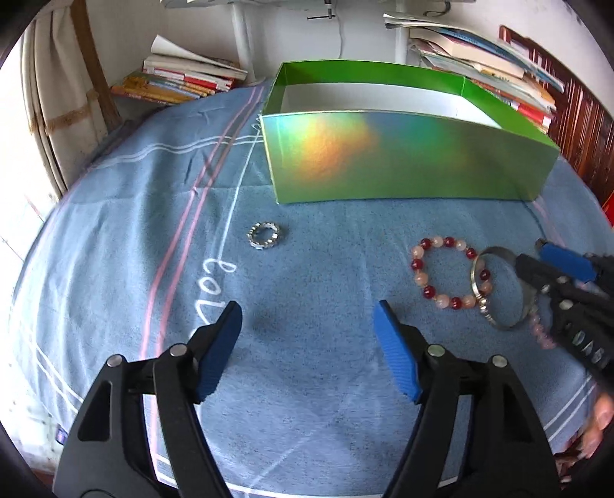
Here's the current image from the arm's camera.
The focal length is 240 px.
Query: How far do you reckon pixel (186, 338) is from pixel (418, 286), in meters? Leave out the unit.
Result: 0.144
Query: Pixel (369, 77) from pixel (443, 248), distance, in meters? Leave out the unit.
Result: 0.252
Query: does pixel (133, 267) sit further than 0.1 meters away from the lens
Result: Yes.
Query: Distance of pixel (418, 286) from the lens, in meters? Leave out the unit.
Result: 0.131
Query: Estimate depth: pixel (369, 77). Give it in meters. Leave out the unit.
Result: 0.254
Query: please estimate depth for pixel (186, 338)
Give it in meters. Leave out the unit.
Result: 0.120
